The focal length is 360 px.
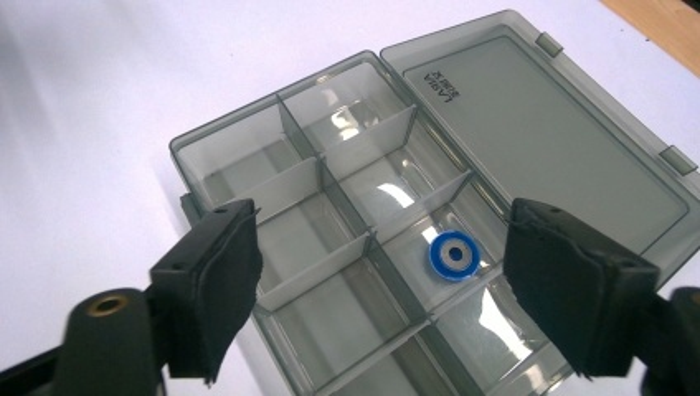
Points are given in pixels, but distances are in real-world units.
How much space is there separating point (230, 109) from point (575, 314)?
0.23 metres

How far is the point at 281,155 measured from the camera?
23.0cm

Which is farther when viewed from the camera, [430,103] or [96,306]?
[430,103]

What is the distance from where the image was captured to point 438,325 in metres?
0.19

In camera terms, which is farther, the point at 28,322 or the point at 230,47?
the point at 230,47

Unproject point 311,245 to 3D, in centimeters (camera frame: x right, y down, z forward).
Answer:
(-2.2, 2.7, 20.8)

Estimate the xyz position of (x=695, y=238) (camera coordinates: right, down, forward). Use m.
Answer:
(0.209, 0.024, 0.214)

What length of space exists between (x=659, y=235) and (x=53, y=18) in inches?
17.62

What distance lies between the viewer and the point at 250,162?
22.8 centimetres

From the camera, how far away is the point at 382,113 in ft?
0.81

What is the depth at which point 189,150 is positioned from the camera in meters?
0.19

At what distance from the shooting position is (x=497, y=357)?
18.8 cm

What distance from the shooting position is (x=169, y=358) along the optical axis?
0.216 feet

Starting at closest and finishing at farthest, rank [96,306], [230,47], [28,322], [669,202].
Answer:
[96,306] → [28,322] → [669,202] → [230,47]

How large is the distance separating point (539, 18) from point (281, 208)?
0.26 metres

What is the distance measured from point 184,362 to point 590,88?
0.29 m

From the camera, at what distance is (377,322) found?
7.58 inches
